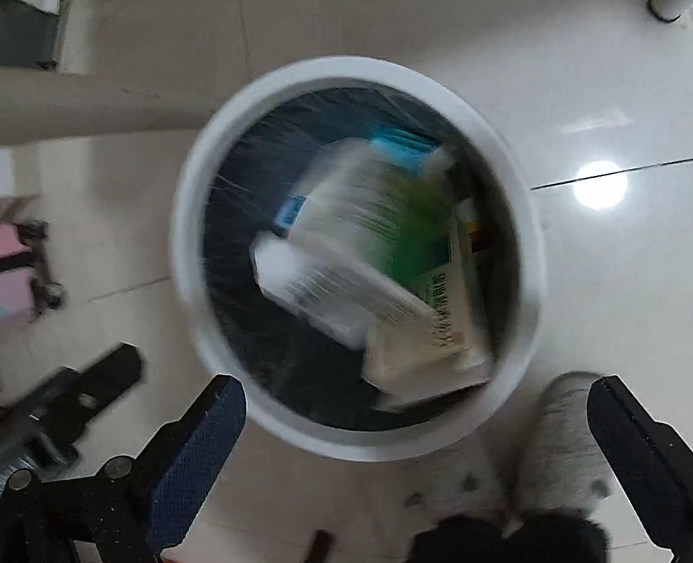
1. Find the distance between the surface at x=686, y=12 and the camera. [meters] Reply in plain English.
0.248 meters.
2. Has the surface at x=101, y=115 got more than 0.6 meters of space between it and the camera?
Nope
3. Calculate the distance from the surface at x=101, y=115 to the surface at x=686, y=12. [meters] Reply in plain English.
About 0.622 meters.
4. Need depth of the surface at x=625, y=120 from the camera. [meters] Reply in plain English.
Looks like 0.317 meters.
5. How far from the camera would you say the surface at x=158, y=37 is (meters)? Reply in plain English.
The camera is 0.551 meters from the surface at x=158, y=37.
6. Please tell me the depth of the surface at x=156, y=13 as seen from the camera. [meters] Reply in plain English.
That's 0.546 meters.
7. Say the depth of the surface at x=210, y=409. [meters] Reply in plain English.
I'd estimate 0.098 meters.
